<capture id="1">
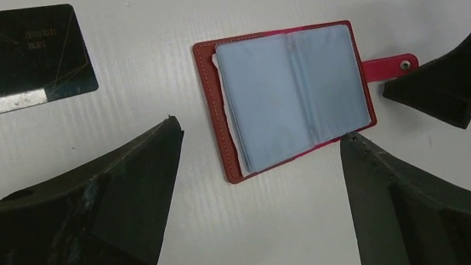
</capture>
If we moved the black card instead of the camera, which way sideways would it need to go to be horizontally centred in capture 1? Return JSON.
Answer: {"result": "right"}
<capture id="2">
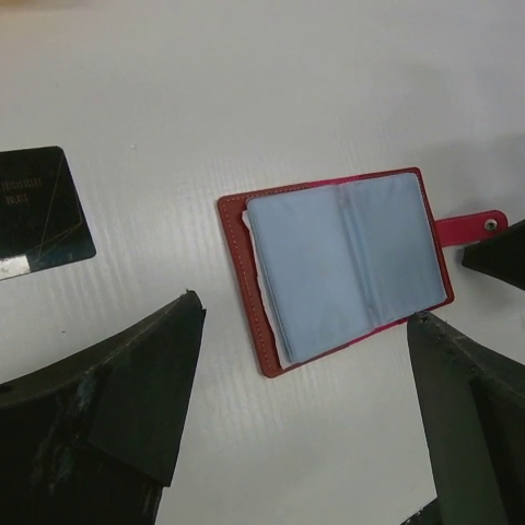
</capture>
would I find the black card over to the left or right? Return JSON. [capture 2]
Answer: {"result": "left"}
